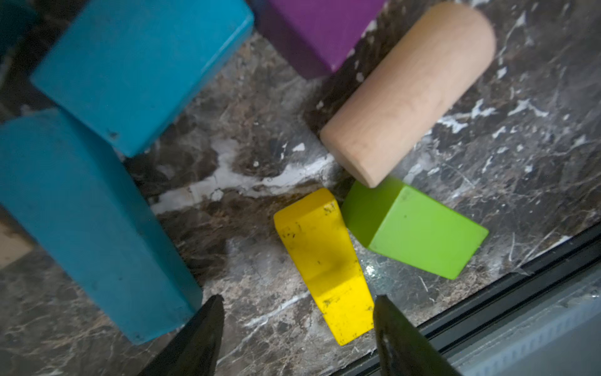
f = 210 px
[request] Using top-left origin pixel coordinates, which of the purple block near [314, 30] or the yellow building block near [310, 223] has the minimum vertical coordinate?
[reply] the purple block
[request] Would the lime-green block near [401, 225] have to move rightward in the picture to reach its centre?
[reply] no
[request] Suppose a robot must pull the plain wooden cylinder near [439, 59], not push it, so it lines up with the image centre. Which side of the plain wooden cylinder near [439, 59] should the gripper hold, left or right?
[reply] left
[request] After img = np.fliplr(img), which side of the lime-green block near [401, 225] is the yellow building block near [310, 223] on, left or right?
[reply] right
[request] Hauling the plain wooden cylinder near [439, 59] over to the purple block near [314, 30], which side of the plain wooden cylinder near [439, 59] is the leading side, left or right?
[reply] left
